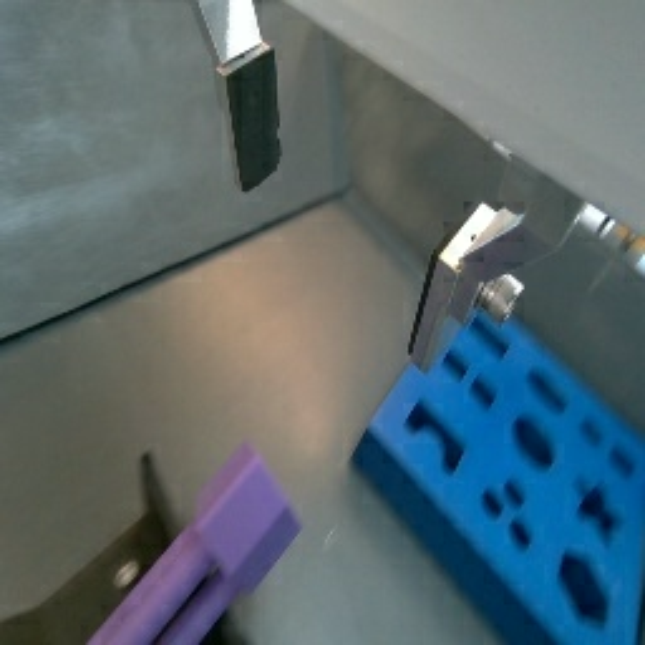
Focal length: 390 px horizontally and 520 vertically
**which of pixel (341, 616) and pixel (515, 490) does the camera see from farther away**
pixel (515, 490)

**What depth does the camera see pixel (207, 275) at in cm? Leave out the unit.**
43.4

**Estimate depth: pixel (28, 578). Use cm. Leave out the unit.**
25.5

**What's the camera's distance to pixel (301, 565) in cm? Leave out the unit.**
30.7

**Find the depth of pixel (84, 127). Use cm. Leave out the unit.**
36.6

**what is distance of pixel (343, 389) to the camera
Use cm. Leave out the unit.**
40.7

